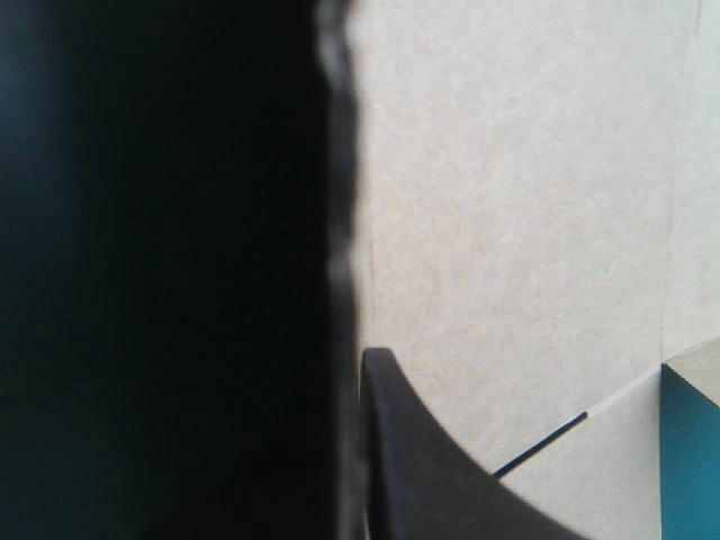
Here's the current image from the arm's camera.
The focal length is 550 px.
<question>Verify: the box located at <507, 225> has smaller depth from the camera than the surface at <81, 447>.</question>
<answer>no</answer>
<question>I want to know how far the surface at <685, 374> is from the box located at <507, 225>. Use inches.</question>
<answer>6 inches</answer>
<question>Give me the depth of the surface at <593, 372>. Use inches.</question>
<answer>10 inches</answer>
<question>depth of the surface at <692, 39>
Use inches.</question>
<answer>10 inches</answer>
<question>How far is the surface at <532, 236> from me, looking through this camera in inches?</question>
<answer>9 inches</answer>
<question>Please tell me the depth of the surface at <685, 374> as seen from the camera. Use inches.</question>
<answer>11 inches</answer>
